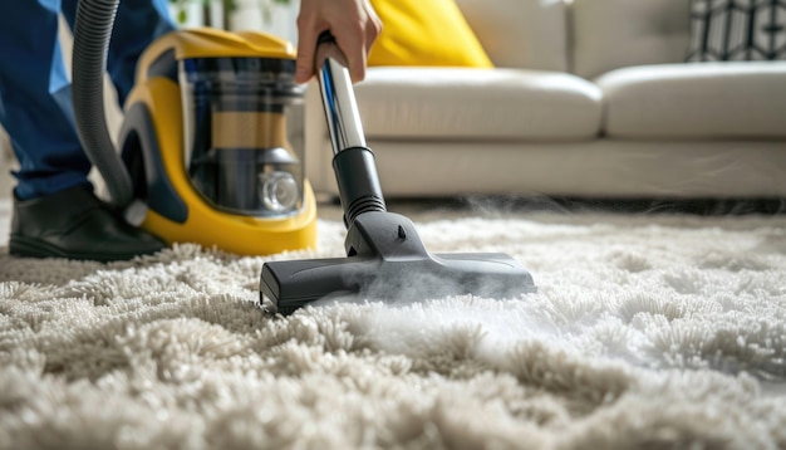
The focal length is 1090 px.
The distance separating the black shoe at (75, 229) and the vacuum cleaner hose connector at (358, 182) is roughly 0.51 metres.
The true width of the yellow plastic casing at (173, 167) is 0.32 metres.
The chrome metal tube at (340, 107) measures 0.04 metres across.
The camera sees the yellow plastic casing at (173, 167) at a depth of 1.61 metres.
As the crow flies, the chrome metal tube at (340, 107) to the sofa cushion at (476, 103) is 0.97 metres.
